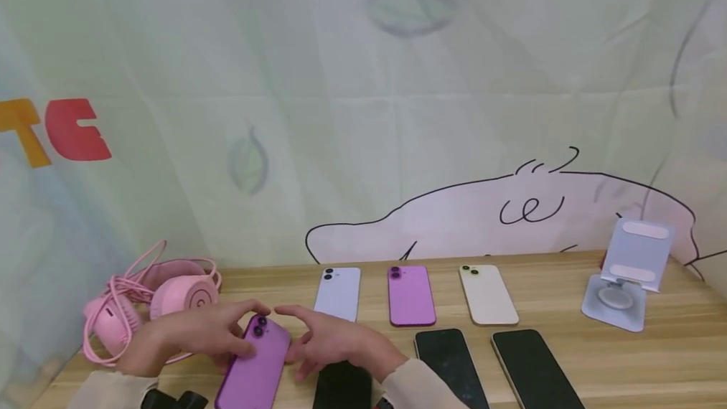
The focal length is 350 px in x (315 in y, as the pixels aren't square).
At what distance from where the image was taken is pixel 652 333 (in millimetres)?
473

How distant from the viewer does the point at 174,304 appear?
0.47 meters

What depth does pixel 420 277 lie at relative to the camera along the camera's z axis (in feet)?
1.99

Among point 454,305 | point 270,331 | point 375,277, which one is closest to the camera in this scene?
point 270,331

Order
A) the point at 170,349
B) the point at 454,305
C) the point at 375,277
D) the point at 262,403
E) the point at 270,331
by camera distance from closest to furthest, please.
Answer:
the point at 170,349
the point at 262,403
the point at 270,331
the point at 454,305
the point at 375,277

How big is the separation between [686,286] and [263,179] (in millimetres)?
726

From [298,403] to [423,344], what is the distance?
0.599ft

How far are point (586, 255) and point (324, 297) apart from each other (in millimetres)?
499

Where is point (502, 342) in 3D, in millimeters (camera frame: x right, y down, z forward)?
(195, 214, 472)

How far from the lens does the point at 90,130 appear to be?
530mm

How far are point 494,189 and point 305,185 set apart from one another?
0.32 meters

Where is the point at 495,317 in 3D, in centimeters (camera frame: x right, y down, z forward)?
(20.1, 19.1, 51.6)

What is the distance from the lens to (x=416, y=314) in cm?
53.3

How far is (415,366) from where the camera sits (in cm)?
34.8

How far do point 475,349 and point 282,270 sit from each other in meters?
0.37

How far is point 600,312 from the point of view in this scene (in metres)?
0.51

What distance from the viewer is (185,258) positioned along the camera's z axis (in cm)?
63.2

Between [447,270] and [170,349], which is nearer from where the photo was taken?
[170,349]

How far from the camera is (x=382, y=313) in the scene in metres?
0.54

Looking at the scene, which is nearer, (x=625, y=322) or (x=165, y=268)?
(x=625, y=322)

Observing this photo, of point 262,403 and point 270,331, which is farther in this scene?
point 270,331

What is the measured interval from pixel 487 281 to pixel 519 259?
0.343ft

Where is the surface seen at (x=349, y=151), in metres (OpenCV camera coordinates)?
(-0.022, -0.092, 0.554)
